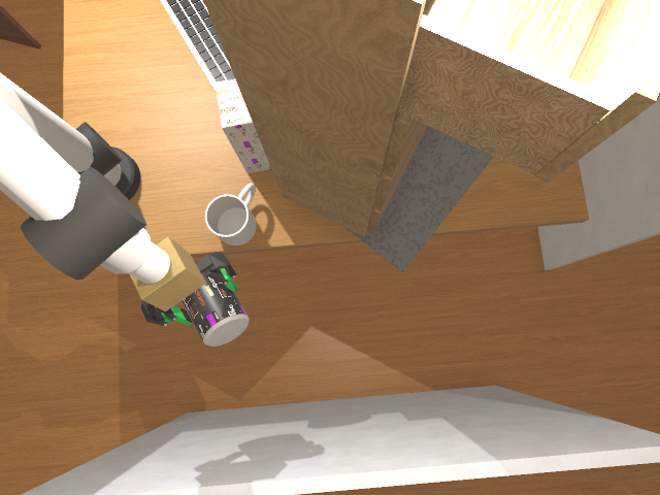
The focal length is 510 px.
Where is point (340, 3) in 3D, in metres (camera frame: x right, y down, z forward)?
(0.006, -0.143, 0.300)

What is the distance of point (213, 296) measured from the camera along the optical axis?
0.741 meters

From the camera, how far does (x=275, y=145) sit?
0.629 m

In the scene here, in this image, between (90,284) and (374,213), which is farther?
(90,284)

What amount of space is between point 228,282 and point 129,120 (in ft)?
1.332

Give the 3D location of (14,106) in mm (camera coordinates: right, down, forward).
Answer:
(-348, -156, 565)

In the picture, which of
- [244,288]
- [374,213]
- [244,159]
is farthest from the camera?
[244,288]

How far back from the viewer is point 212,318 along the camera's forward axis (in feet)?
2.377

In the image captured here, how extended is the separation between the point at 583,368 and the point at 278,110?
1.413 meters

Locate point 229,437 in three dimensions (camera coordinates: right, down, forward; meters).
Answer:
(-0.206, 0.390, 1.047)

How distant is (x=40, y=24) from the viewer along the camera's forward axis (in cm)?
178.6

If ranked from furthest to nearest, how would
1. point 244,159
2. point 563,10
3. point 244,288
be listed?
point 244,288 > point 244,159 > point 563,10

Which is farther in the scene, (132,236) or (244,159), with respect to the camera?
(244,159)

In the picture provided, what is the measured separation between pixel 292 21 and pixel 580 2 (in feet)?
0.847

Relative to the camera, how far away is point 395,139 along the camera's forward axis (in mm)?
469

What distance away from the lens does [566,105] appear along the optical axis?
0.308 metres

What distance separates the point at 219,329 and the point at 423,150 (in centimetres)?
46.7

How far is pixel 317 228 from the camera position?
0.883m

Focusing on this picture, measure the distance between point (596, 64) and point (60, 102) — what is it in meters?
1.805

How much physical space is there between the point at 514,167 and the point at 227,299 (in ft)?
1.774

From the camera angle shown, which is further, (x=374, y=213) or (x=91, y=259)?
(x=374, y=213)

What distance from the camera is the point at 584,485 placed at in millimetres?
1489

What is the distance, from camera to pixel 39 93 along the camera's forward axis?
1.740 m
